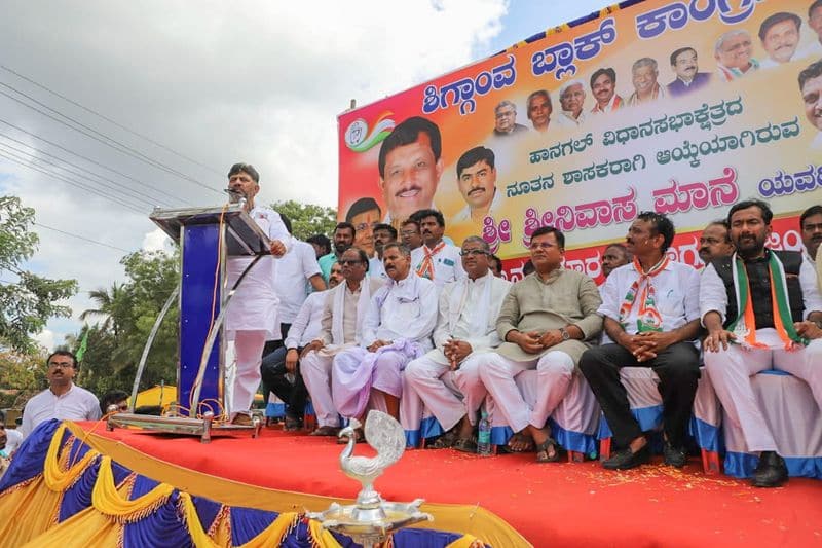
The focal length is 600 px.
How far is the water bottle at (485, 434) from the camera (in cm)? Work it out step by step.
Endpoints: (483, 408), (483, 455)
Actual size: about 28.3 cm
Apparent size = 455 - 408 = 47 px
Distance from the camera = focal length * actual size / apparent size = 600 * 28.3 / 47 = 361.3 cm
